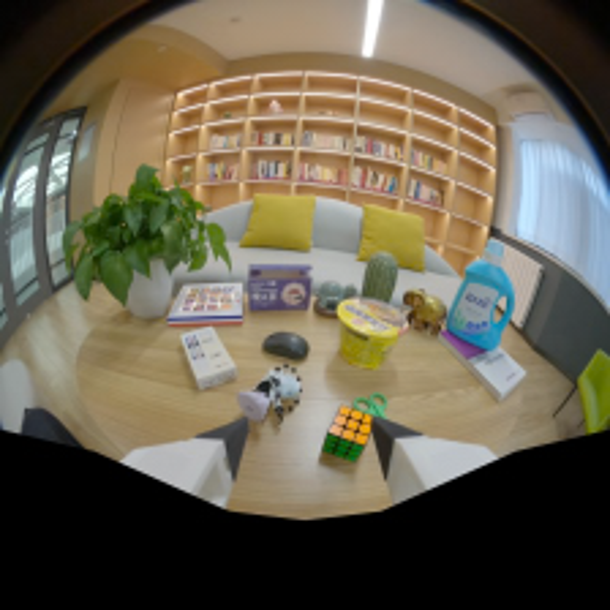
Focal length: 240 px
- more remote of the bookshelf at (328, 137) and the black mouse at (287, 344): bookshelf
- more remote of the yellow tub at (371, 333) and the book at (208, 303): book
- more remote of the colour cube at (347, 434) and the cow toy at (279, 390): cow toy
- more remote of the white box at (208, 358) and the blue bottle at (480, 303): blue bottle
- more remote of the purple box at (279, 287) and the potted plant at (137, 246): purple box
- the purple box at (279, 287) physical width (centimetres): 15.3
